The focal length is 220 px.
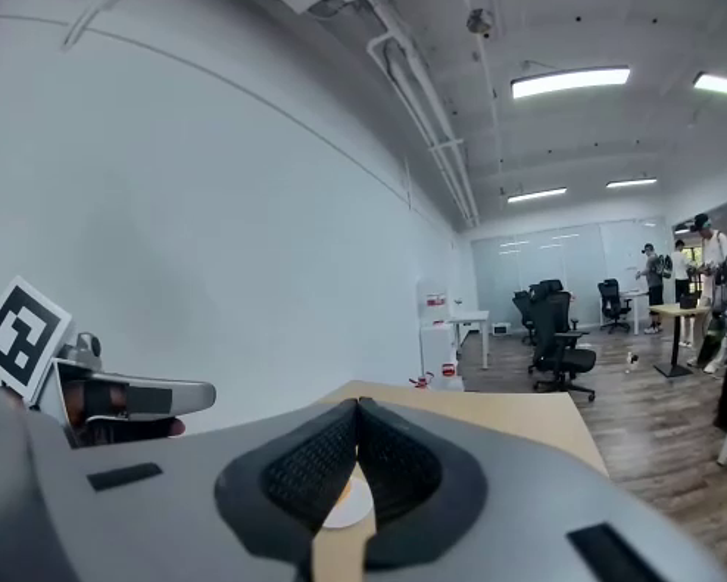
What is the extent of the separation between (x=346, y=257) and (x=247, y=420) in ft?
2.856

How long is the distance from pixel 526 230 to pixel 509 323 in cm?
199.7

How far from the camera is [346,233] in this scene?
1189 mm

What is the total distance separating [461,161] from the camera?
2228 millimetres

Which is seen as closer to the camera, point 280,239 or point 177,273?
point 177,273

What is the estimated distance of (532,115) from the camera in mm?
2156

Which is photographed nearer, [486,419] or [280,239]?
[486,419]

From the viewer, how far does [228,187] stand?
0.630m

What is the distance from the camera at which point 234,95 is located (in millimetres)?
610

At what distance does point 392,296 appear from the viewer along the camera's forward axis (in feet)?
5.289

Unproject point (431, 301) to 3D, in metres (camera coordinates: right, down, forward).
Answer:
(0.630, 0.097, 1.989)

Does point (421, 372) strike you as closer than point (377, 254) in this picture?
No

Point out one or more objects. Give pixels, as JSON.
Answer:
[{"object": "plate", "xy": [350, 504]}]

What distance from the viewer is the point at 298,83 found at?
0.896 meters

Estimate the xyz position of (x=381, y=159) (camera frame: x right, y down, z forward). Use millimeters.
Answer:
(155, -1095, 1682)

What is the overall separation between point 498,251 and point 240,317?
498.6cm

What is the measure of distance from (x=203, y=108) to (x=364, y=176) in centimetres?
105.4

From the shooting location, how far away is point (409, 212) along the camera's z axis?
210.8 centimetres
